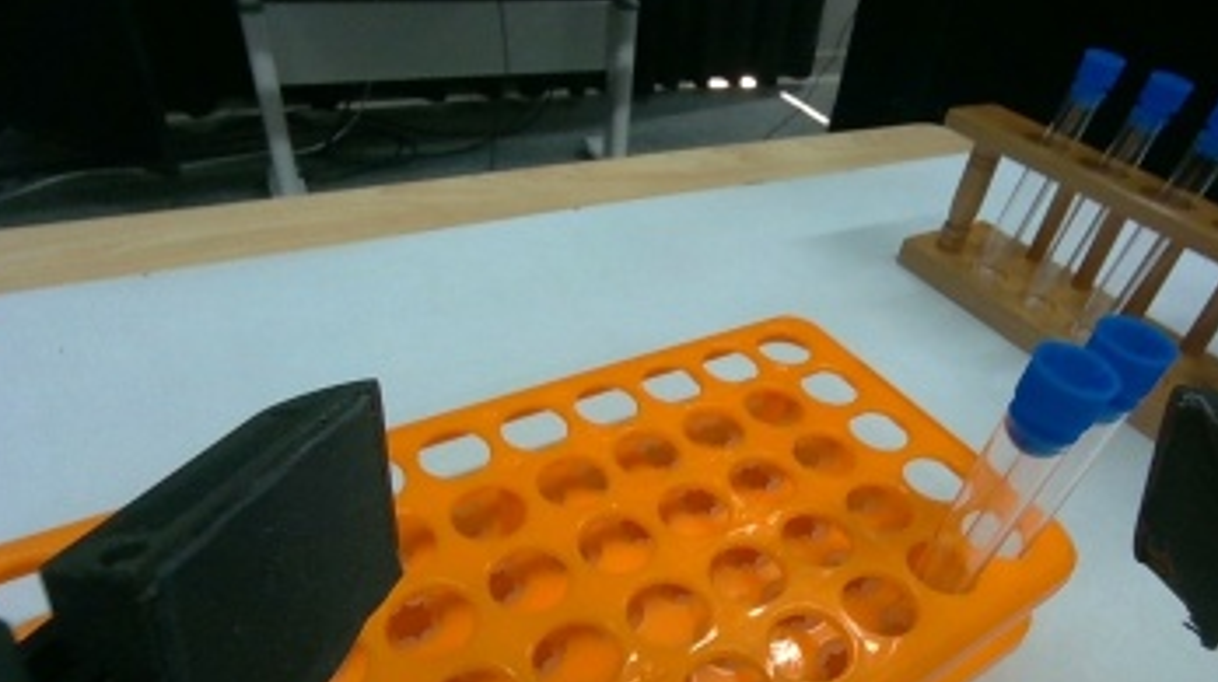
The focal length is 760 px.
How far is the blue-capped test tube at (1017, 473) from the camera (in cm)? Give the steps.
Physical size ≈ 1.4 cm
Opposite edges: (984, 451), (1042, 490)
Size in the image = √((1042 - 984)² + (490 - 451)²) = 70 px
Depth = focal length × physical size / size in the image = 760 × 1.4 / 70 = 15.2 cm
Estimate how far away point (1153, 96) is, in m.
0.30
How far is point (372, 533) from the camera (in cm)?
8.1
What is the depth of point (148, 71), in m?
1.28
